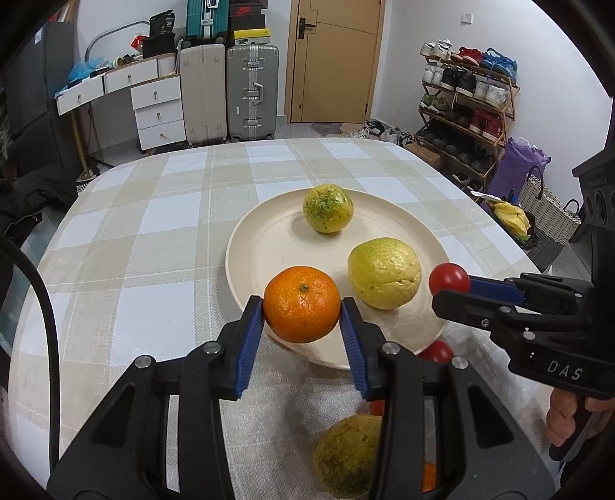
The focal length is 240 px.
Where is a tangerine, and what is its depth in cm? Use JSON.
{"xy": [302, 302], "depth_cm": 10.9}
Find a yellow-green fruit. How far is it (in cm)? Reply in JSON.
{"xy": [383, 266], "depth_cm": 17.8}
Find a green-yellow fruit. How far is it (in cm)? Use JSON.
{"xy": [351, 434], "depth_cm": 9.6}
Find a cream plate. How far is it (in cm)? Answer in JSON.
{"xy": [274, 238], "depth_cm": 26.8}
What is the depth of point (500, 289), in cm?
12.8
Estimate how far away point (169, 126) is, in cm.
162.4
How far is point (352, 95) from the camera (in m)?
2.42
